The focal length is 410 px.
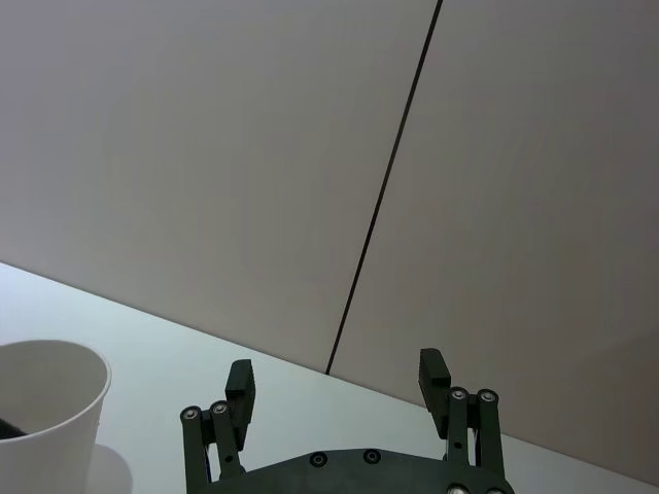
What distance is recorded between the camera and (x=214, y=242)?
490 mm

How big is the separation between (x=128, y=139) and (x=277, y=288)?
24.6 centimetres

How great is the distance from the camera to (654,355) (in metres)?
0.401

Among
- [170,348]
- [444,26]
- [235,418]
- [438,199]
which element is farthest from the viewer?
[170,348]

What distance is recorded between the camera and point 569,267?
0.392m

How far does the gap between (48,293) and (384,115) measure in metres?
0.440

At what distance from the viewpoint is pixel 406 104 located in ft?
1.241

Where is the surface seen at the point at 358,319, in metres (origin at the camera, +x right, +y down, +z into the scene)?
(0.040, 0.085, 0.477)

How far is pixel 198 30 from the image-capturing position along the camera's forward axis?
15.84 inches

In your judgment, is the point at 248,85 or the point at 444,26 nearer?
the point at 444,26

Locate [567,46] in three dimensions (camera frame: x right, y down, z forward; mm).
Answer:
(199, -164, 328)

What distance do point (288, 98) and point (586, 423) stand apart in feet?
1.579

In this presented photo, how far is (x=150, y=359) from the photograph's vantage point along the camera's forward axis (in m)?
0.429

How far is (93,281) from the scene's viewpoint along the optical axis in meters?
0.561

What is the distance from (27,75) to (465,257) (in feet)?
1.771

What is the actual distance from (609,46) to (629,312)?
245 mm

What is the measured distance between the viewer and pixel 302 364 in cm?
51.7

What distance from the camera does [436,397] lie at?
5.70 inches

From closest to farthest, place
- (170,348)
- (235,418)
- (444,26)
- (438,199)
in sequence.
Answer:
(235,418)
(444,26)
(438,199)
(170,348)

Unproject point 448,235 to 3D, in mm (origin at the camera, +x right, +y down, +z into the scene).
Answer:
(126, -13, 413)

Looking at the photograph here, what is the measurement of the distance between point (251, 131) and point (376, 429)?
0.338 metres

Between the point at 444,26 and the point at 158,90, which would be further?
the point at 158,90

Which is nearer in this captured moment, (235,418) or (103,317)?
(235,418)
